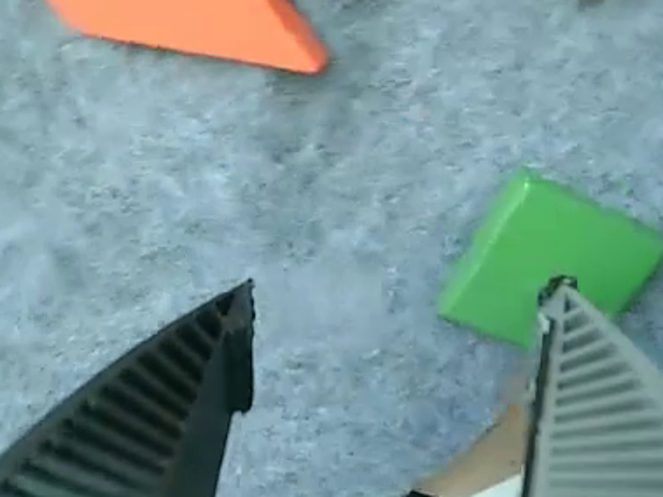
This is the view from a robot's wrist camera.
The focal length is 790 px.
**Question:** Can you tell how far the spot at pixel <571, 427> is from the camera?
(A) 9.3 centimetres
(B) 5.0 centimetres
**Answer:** (A) 9.3 centimetres

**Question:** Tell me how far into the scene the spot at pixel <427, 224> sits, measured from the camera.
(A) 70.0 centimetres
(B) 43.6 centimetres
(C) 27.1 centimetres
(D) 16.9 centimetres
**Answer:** (D) 16.9 centimetres

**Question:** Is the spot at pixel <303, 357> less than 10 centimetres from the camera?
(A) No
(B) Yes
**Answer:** (A) No

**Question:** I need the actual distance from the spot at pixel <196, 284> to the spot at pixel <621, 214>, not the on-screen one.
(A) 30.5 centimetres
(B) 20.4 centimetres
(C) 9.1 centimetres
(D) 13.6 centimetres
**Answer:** (C) 9.1 centimetres

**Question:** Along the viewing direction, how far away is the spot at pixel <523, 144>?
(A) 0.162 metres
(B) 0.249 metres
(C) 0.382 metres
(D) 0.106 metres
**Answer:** (A) 0.162 metres

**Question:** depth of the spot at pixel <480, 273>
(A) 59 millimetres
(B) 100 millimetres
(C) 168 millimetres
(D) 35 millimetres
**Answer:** (C) 168 millimetres

